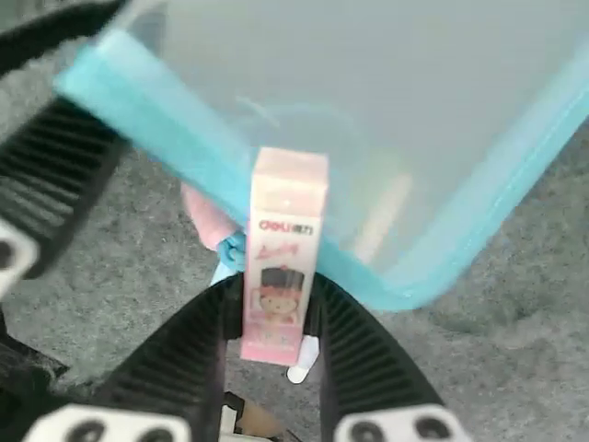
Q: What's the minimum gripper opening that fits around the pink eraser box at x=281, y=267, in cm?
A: 1.8 cm
